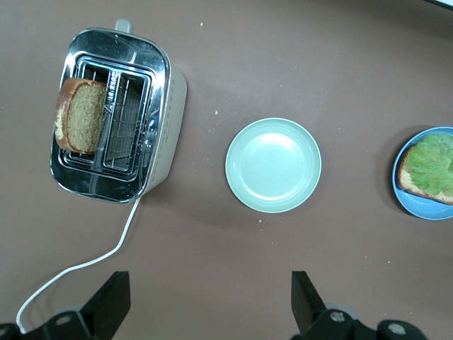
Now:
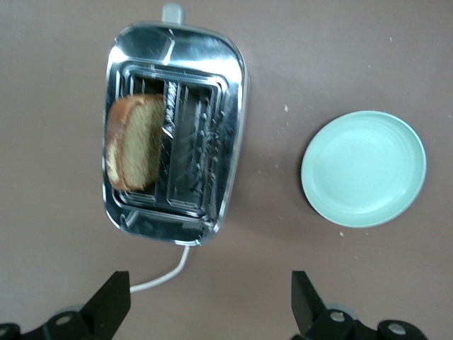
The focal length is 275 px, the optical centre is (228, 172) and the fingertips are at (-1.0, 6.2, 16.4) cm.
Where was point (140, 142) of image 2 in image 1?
[86, 114]
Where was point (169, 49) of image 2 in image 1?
[114, 48]
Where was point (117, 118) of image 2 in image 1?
[67, 91]
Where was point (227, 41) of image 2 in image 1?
[157, 47]
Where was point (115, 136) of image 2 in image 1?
[64, 103]
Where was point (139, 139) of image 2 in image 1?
[84, 112]
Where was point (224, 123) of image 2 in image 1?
[151, 105]
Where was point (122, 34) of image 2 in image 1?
[80, 34]
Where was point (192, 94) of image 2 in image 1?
[134, 88]
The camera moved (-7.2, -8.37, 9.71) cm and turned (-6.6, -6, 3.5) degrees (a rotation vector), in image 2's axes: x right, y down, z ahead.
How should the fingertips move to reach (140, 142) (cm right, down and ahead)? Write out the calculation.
Match in image 1: (86, 114)
Lens distortion: small
Corrected for the turn = (86, 114) rotated by (6.6, 6, -3.5) degrees = (113, 91)
Disparity in y = 91 - 142 = -51 px
Pixels from centre = 91 - 172 = -81 px
Depth = (focal length · move down - pixels from centre · move ahead) / disparity = (275 · (-8.37) - (-81) · 9.71) / (-51) = (-2301.75 - (-786.51)) / (-51) = -1515.24 / (-51) = 29.7 cm
Right of the camera = (x - centre x) · depth / focal length = (140 - 228) · 29.7 / 275 = -9.5 cm
Down from the camera = (y - centre y) · depth / focal length = (142 - 172) · 29.7 / 275 = -3.2 cm
Offset = (right, down, depth) - fingertips = (-9.5, -3.2, 29.7) - (-1.0, 6.2, 16.4) = (-8.5, -9.4, 13.3) cm
Would the fingertips close on that exact spot? no
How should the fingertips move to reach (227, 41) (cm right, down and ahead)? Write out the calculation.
Match in image 1: (157, 47)
Lens distortion: small
Corrected for the turn = (157, 47) rotated by (6.6, 6, -3.5) degrees = (175, 14)
Disparity in x = 175 - 227 = -52 px
Pixels from centre = 175 - 228 = -53 px
Depth = (focal length · move right - pixels from centre · move ahead) / disparity = (275 · (-7.2) - (-53) · 9.71) / (-52) = (-1980 - (-514.63)) / (-52) = -1465.37 / (-52) = 28.2 cm
Right of the camera = (x - centre x) · depth / focal length = (227 - 228) · 28.2 / 275 = -0.1 cm
Down from the camera = (y - centre y) · depth / focal length = (41 - 172) · 28.2 / 275 = -13.4 cm
Offset = (right, down, depth) - fingertips = (-0.1, -13.4, 28.2) - (-1.0, 6.2, 16.4) = (0.9, -19.6, 11.8) cm
Would the fingertips close on that exact spot? no
